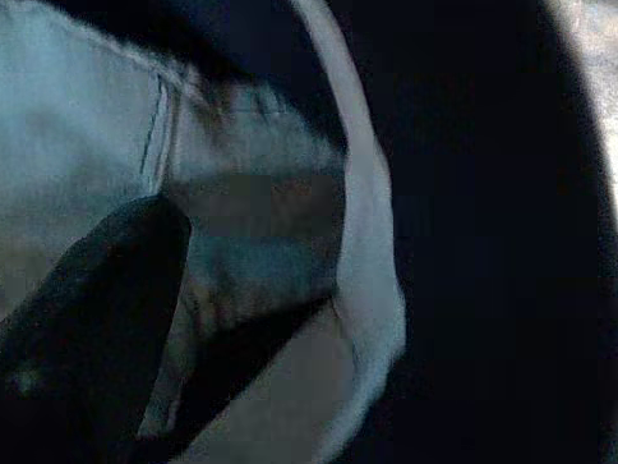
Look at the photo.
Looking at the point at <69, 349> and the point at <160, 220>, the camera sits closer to the point at <69, 349>.
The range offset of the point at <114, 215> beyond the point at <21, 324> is 33 mm.
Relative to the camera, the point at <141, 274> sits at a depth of 82 mm.
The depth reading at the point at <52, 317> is 64 mm.
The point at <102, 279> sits 71 mm from the camera.
